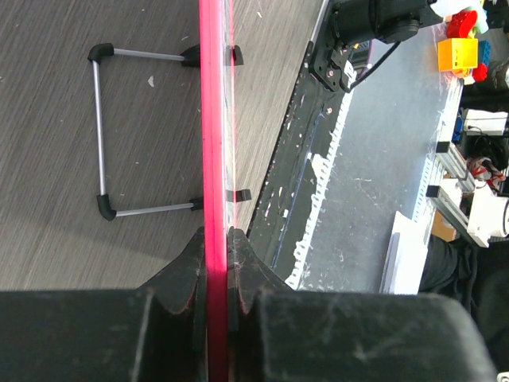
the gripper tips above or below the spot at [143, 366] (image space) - above
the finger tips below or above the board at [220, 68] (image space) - below
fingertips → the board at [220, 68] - 8 cm
